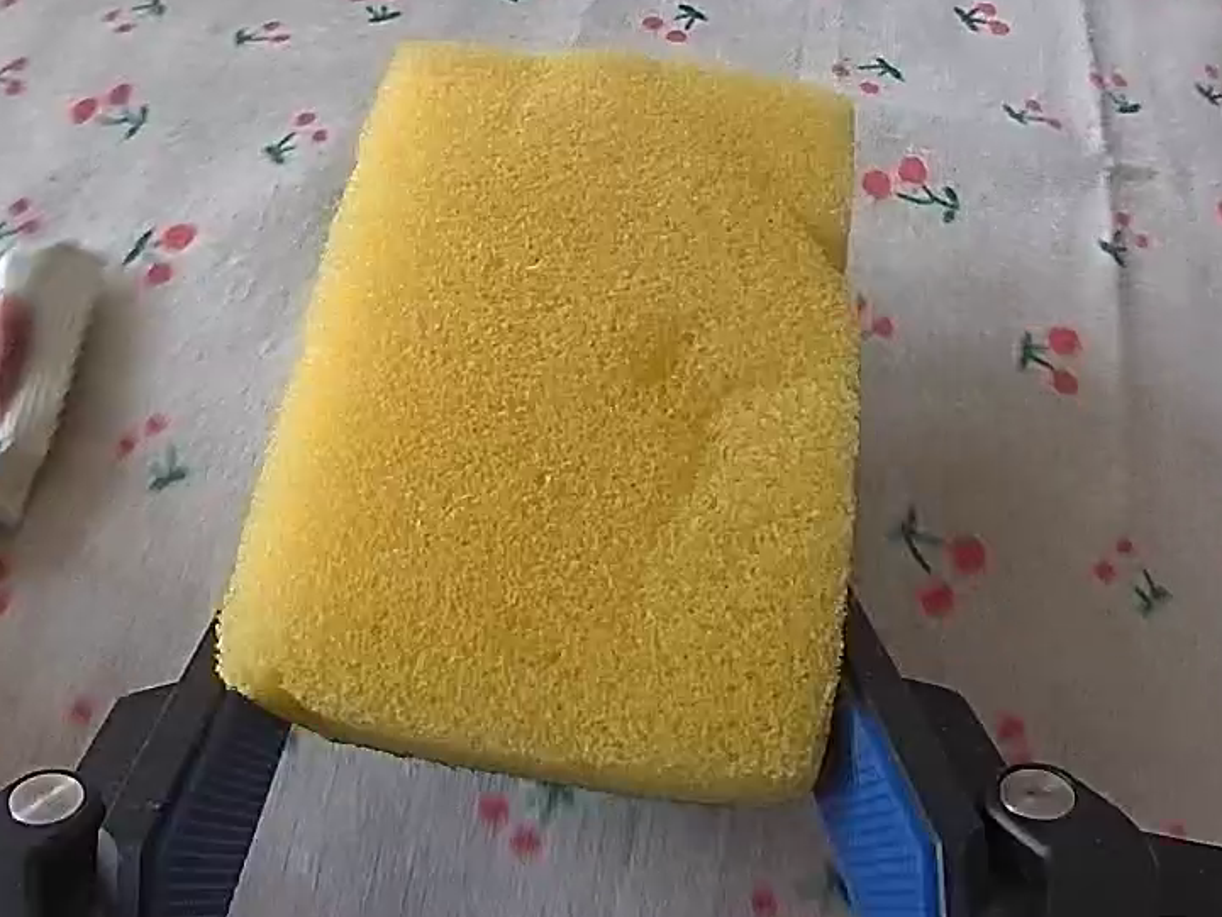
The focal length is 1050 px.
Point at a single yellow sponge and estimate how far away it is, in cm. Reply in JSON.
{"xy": [572, 427], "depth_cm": 10.0}
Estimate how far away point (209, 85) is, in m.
0.199
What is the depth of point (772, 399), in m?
0.102
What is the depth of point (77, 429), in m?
0.160
